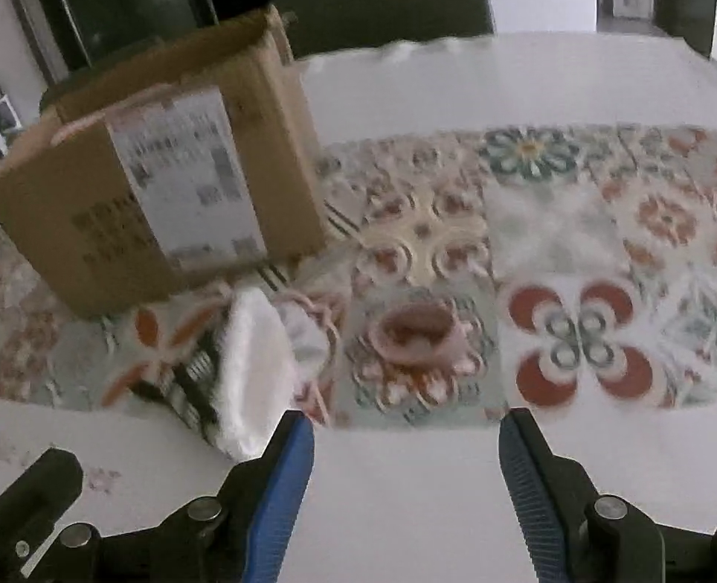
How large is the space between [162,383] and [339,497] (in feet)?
0.432

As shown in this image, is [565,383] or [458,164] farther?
[458,164]

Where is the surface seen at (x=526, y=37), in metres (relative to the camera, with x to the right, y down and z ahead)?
(0.234, -0.370, 0.558)

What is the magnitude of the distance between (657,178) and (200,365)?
1.190ft

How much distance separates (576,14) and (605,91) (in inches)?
43.40

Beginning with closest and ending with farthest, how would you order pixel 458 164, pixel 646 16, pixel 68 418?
pixel 68 418
pixel 458 164
pixel 646 16

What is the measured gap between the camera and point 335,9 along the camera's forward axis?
24.96 inches

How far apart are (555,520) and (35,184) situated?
330 millimetres

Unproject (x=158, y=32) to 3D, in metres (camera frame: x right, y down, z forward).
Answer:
(-0.831, -1.036, 1.515)

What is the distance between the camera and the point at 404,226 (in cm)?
33.1

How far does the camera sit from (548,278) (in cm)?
26.9

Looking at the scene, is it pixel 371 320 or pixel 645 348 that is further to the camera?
pixel 371 320

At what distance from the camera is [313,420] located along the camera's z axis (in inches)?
9.59

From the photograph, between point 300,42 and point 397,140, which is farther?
point 300,42

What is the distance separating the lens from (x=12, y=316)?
39.9cm

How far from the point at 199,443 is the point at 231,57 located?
0.298 m

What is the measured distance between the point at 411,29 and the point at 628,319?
0.574 meters

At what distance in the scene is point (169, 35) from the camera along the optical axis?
1.525 m

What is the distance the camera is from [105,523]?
22.3 centimetres

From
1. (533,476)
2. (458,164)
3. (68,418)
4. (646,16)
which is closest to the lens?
(533,476)

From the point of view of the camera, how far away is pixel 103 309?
0.341 meters

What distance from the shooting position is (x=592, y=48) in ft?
1.661

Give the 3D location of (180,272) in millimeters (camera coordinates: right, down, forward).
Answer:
(-133, -15, 324)
